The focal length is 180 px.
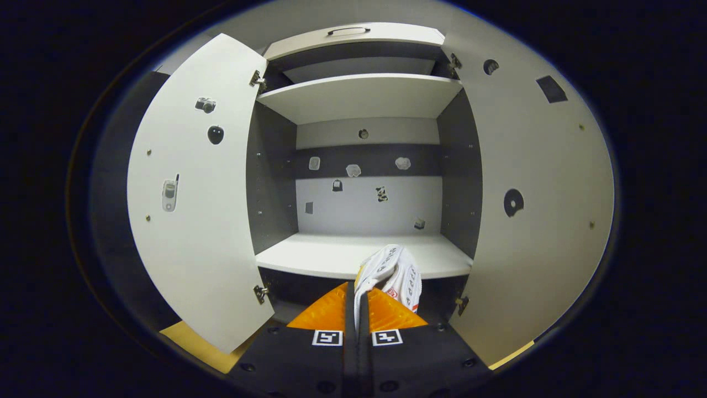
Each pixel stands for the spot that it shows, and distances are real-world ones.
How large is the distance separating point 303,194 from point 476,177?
20.63 inches

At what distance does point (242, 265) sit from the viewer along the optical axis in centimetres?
28.7

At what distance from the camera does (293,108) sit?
1.346ft

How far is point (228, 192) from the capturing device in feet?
0.880

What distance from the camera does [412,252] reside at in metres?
0.381

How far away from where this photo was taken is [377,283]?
0.458 ft

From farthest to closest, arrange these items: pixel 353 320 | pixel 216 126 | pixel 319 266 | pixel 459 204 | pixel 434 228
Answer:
pixel 434 228 > pixel 459 204 > pixel 319 266 > pixel 216 126 > pixel 353 320

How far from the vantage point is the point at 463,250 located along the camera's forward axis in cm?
34.6

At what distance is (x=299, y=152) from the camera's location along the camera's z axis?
579 mm

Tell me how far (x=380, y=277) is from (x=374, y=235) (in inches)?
16.44

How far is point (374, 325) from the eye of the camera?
79 mm

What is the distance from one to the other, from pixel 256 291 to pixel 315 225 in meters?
0.343

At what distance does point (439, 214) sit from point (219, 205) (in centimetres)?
59.8

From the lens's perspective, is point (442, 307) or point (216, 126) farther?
point (442, 307)

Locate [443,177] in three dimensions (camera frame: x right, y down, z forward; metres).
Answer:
(0.281, -0.092, 0.498)

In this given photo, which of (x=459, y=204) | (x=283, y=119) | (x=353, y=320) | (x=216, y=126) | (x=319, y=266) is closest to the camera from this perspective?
(x=353, y=320)

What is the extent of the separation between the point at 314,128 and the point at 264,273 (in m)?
0.540

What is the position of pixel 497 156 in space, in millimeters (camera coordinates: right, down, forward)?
(220, -81, 193)

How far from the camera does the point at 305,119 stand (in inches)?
20.34

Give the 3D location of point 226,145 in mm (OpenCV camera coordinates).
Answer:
(-238, -124, 247)

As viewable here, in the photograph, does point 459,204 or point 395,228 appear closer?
point 459,204

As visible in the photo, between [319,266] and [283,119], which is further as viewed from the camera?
[283,119]

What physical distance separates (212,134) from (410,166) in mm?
536
